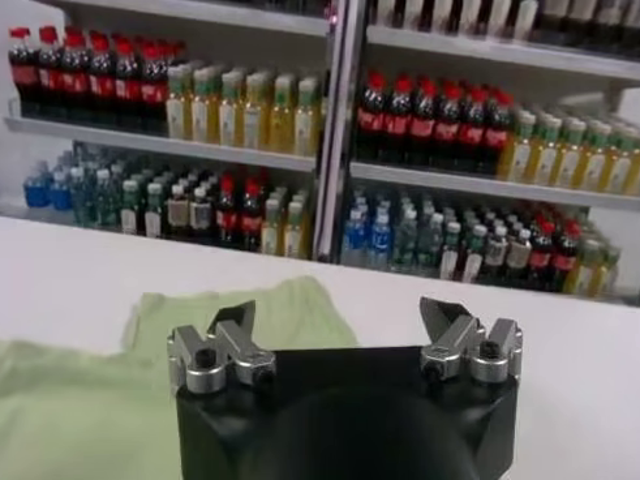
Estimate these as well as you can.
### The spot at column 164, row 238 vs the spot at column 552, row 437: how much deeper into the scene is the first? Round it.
My estimate is 1.1 metres.

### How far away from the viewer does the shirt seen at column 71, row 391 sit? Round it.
Maybe 0.3 metres.

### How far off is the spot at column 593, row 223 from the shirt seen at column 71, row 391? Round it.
It's about 1.5 metres.

